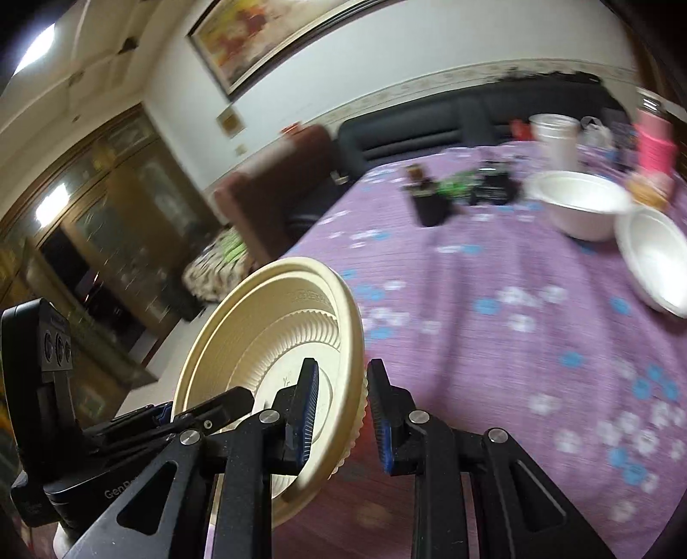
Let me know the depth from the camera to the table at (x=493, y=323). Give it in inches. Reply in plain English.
Looking through the camera, the table at (x=493, y=323) is about 8.6 in away.
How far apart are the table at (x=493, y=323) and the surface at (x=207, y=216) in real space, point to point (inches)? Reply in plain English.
Between the table at (x=493, y=323) and the surface at (x=207, y=216), the distance is 137.6 in.
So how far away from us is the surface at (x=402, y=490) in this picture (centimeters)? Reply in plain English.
The surface at (x=402, y=490) has a depth from the camera of 15.2 cm.
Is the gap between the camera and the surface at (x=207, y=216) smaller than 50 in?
no
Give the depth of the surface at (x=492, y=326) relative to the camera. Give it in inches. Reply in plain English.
Looking through the camera, the surface at (x=492, y=326) is about 8.5 in away.
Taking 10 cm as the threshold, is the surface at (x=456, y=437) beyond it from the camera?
no
